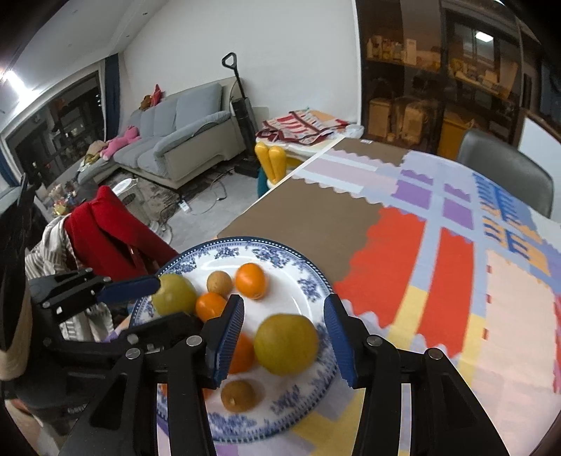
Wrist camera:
[request] I need the width of the orange near (250, 276).
[reply] ~3.0 centimetres
[request] Which is the more distant of the colourful patchwork cloth near (306, 127) and the blue-and-white plate near (298, 288)?
[reply] the colourful patchwork cloth
[request] the brown round fruit near (238, 396) vs the orange near (250, 276), which is further away
[reply] the orange
